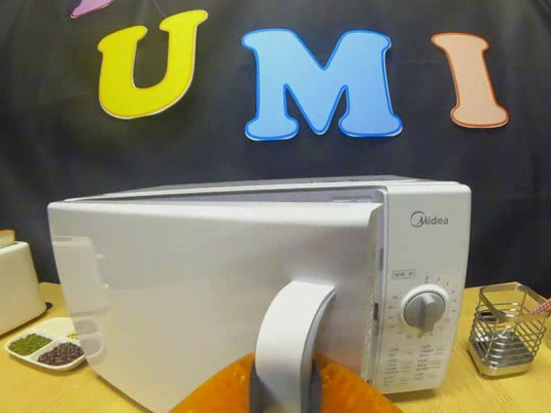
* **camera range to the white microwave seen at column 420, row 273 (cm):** 25
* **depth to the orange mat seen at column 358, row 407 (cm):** 9
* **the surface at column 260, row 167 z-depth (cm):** 71
